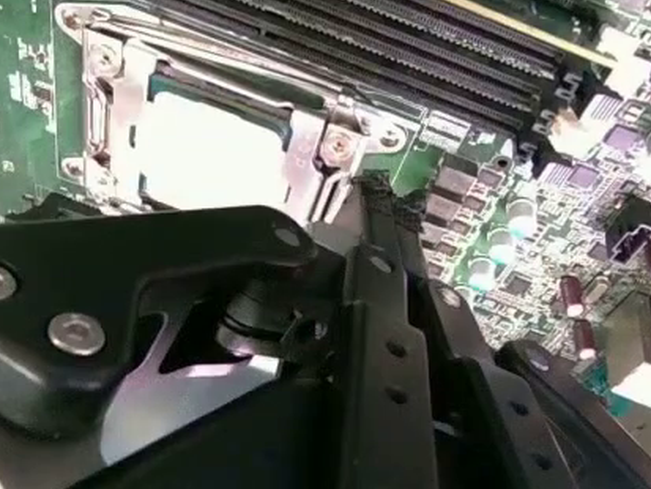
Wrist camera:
How far away does the cpu at pixel (204,155) sit from the point where this was shot? Around 18.6 centimeters
How far away does the spot at (328,171) sit from the point where this was shot? Around 18.5 centimeters
How far away does the spot at (505,84) sit from the point where this was shot? Around 15.7 centimeters
How far away does the spot at (62,133) sit from the point where this was shot? Around 20.4 centimeters
How far away does the spot at (212,368) sit from the point where this was shot? Around 10.5 centimeters
How far away does the spot at (429,414) sit from the point where this was shot? Around 8.0 centimeters
